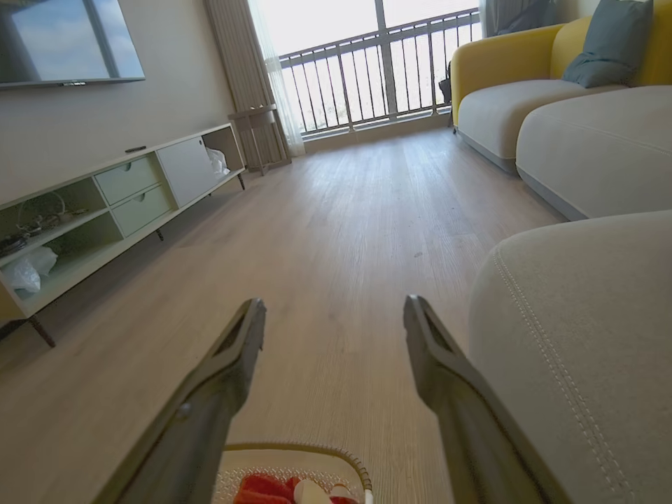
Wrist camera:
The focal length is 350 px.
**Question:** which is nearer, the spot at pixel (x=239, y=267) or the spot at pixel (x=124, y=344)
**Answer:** The spot at pixel (x=124, y=344)

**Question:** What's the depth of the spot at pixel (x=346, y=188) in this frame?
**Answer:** Roughly 2.0 m

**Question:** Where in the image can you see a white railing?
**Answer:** Not in view

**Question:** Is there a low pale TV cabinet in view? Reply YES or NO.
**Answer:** YES

